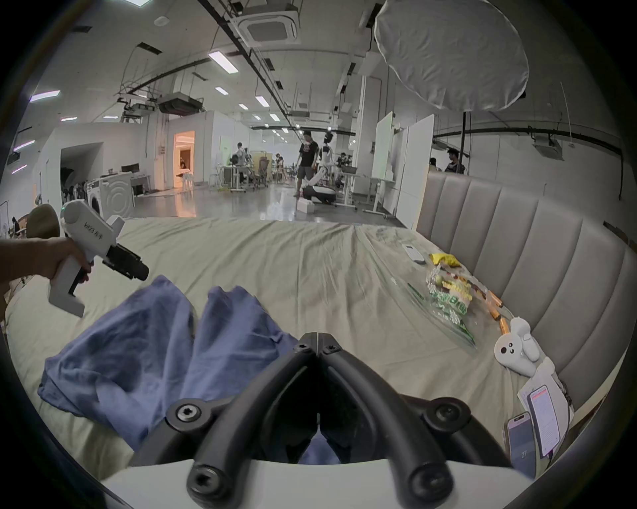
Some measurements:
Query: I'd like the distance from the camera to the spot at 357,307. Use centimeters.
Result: 38.3 centimeters.
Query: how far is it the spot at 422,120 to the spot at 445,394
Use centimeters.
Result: 315.2 centimeters.
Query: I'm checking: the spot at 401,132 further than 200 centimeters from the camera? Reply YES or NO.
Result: YES.
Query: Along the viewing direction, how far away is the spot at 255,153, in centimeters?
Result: 568.9 centimeters.
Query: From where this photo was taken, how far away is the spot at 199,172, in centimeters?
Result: 563.6 centimeters.
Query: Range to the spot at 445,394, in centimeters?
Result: 19.4 centimeters.
